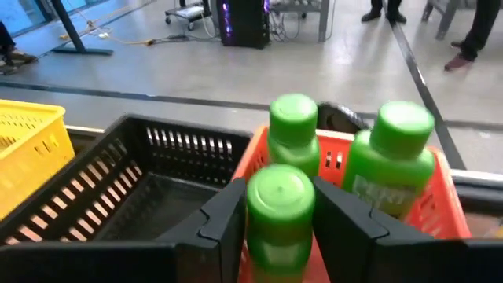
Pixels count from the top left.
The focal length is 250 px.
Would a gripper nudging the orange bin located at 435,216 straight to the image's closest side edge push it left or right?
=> right
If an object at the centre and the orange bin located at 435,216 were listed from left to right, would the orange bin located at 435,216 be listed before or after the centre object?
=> after
